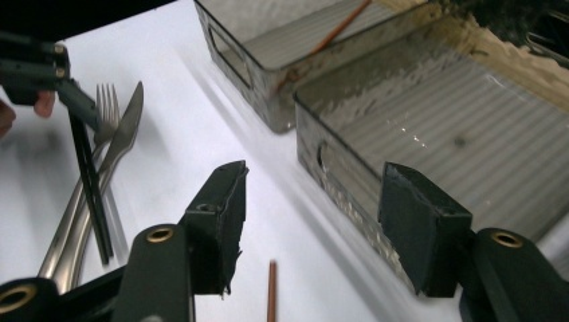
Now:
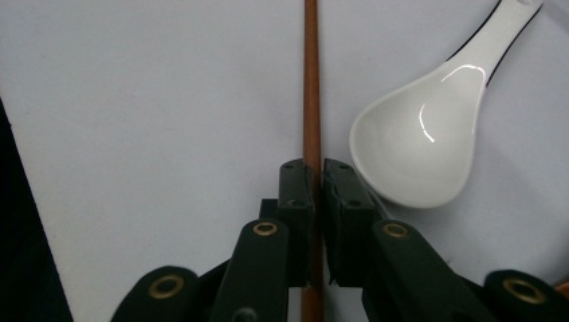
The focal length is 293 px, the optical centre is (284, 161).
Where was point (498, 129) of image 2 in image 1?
out of view
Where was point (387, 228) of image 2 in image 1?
on the gripper
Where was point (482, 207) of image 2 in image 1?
out of view
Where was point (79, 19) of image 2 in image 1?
out of view
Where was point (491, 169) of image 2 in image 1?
out of view
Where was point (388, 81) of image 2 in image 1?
out of view
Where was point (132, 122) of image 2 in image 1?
out of view
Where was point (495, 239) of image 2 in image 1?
out of view
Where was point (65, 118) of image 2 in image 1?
out of view
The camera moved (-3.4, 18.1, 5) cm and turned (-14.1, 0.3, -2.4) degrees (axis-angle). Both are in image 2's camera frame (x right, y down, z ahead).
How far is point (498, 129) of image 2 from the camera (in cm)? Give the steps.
In image 1: out of view, so can't triangulate
Depth ≈ 11.9 cm
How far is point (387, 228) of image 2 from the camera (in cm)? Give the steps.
In image 1: it moves with the camera, so can't triangulate
Depth ≈ 6.7 cm
